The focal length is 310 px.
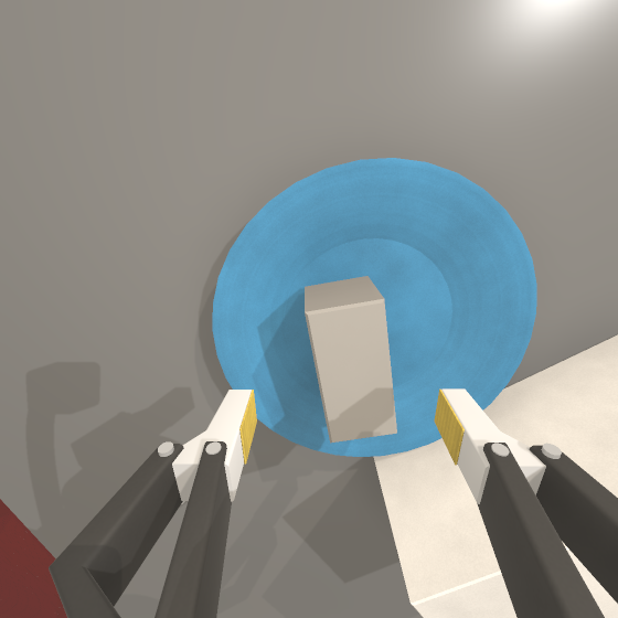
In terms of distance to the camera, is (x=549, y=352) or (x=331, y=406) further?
(x=549, y=352)

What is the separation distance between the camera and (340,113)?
15.6cm

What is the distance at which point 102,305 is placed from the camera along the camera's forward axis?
19.1 cm

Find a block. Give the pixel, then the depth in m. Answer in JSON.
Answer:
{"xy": [351, 358], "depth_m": 0.149}

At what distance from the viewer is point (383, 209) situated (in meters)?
0.162

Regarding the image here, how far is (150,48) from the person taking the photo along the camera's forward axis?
0.481 feet

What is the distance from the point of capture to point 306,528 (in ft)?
0.863

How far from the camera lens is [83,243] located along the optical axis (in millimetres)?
178

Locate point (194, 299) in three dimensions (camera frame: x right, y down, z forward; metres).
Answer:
(-0.070, -0.006, 0.191)

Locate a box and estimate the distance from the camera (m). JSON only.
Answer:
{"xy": [449, 512], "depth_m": 0.170}

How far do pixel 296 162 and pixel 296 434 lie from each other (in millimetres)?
163

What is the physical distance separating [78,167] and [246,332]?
0.123m

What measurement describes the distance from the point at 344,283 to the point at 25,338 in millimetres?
204

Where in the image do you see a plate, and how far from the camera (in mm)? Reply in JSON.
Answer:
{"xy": [424, 278], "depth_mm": 183}

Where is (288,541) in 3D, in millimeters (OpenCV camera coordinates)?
(-18, 199, 269)

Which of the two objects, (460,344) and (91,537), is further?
(460,344)

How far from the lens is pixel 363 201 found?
0.159 m

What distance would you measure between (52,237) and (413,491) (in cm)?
25.8

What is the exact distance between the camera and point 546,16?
143 millimetres

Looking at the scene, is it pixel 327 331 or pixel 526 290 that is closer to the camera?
pixel 327 331
